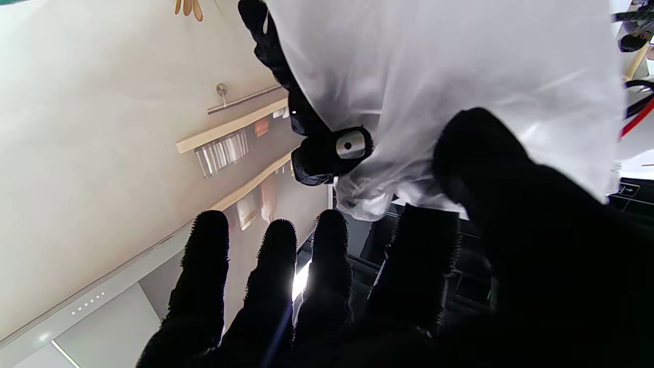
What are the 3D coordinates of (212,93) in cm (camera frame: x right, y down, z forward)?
(-25.8, -21.8, 68.5)

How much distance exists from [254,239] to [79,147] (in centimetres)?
57.8

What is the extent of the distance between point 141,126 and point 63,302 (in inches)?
14.28

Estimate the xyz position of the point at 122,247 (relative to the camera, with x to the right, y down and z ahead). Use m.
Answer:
(-0.412, 0.137, 0.586)

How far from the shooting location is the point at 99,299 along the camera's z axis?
563 millimetres

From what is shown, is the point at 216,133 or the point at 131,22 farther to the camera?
the point at 216,133

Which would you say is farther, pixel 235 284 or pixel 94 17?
pixel 235 284

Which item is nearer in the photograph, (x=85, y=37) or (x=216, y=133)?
(x=85, y=37)

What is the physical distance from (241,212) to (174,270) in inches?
9.83

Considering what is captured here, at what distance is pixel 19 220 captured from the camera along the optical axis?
44.6cm

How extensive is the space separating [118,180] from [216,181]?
23.7cm

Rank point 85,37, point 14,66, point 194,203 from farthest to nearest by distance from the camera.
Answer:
1. point 194,203
2. point 85,37
3. point 14,66

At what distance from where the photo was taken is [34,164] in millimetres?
446

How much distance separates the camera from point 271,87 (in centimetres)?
85.2

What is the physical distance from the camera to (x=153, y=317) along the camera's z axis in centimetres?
67.5

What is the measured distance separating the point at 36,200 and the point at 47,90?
7.15 inches

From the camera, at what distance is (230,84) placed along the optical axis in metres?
0.72

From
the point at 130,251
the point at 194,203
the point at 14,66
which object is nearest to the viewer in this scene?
the point at 14,66

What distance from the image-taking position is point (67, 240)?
0.51 meters

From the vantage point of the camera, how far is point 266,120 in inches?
34.19

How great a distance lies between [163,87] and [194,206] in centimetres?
29.1

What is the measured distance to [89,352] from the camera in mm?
565

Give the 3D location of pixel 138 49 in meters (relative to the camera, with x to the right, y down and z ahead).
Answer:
(-0.345, -0.257, 0.532)
